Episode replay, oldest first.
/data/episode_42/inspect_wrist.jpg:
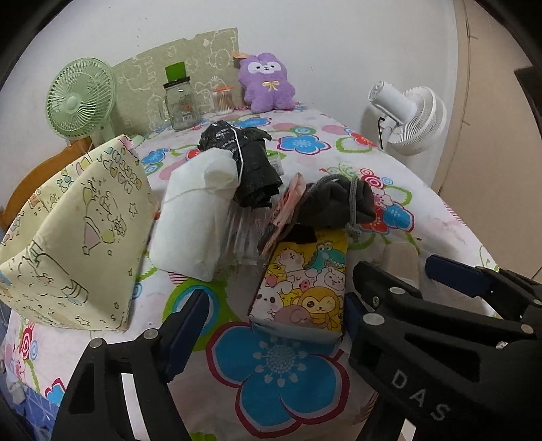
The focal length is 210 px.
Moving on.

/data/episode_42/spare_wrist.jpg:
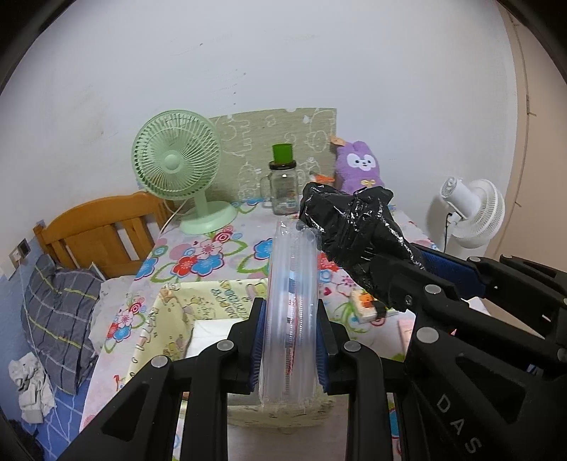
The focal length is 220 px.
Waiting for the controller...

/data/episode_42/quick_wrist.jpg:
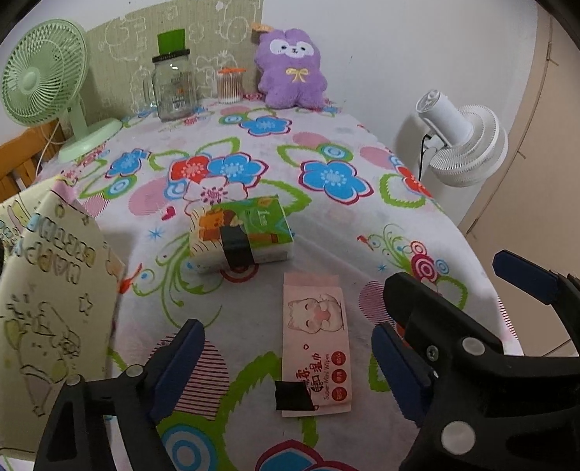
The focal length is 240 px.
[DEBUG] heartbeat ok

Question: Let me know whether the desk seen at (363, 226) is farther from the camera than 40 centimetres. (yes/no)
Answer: No.

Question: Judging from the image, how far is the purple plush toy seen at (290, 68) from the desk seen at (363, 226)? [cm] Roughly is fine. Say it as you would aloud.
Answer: Thirty-seven centimetres.

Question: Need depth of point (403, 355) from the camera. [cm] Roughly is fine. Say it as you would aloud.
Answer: Seven centimetres.

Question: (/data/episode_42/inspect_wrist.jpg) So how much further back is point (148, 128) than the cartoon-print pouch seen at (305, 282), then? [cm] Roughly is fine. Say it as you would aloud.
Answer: Forty-one centimetres.

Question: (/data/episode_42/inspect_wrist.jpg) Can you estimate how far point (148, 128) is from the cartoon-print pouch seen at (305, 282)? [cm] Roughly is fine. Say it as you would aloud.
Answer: Seventy centimetres.

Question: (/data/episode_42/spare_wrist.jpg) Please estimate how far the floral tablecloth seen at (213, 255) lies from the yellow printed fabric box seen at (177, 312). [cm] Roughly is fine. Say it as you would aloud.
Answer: Twenty-two centimetres.

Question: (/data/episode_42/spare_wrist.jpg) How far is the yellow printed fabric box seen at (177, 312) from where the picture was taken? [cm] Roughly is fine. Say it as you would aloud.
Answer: Twenty-six centimetres.

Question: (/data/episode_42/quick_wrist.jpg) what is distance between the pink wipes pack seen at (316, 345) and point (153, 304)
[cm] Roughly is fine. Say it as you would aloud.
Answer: Twelve centimetres.

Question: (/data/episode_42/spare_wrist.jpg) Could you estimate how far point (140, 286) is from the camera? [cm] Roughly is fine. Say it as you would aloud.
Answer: Thirty-nine centimetres.

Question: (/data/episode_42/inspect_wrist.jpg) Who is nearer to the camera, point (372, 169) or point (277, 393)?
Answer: Point (277, 393).

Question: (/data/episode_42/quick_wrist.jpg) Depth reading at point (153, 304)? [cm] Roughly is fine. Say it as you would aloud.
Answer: Fifteen centimetres.

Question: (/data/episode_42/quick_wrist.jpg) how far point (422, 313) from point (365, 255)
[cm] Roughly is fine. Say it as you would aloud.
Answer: Twelve centimetres.

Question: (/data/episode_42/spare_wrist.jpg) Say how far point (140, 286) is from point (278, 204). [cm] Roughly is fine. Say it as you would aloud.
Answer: Forty centimetres.

